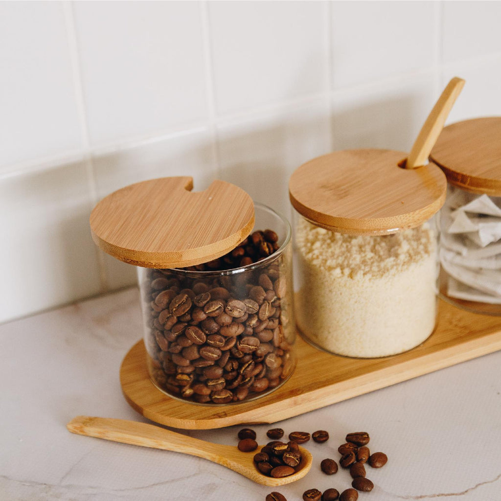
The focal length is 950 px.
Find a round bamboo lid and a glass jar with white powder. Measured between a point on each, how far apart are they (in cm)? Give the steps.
Round bamboo lid: at (171, 222), depth ≈ 51.0 cm
Glass jar with white powder: at (366, 251), depth ≈ 54.3 cm
Offset in the image plane ≈ 10.9 cm
Depth offset = 54.3 − 51.0 = 3.3 cm
Total distance = √(offset in the image plane² + depth offset²) = √(10.9² + 3.3²) = 11.4 cm
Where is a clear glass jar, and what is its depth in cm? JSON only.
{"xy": [223, 325], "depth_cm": 51.2}
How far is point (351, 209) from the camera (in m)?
0.520
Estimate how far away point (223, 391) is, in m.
0.531
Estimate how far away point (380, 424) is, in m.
0.529
